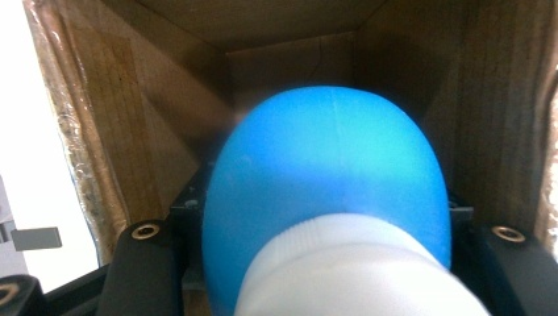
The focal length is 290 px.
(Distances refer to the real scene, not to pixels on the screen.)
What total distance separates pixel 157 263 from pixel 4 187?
11.85 inches

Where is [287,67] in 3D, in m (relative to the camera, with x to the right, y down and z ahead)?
(0.006, -0.066, 0.207)

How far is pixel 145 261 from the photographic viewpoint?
61 millimetres

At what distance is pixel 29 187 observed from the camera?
25.7 cm

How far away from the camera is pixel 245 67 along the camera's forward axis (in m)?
0.208

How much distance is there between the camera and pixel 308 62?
0.674 ft

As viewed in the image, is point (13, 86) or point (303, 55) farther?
point (13, 86)

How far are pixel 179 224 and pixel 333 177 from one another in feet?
0.144

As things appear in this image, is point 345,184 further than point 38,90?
No

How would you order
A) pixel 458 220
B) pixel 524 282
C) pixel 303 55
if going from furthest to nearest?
pixel 303 55 → pixel 458 220 → pixel 524 282

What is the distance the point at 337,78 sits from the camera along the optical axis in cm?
20.7

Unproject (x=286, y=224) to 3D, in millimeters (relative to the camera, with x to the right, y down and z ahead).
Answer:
(2, 15, 65)

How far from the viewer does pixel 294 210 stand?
0.065 meters

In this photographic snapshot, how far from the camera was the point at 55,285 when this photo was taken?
0.276 meters

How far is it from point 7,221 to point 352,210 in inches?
13.97

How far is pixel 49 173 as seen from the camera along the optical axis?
253 mm
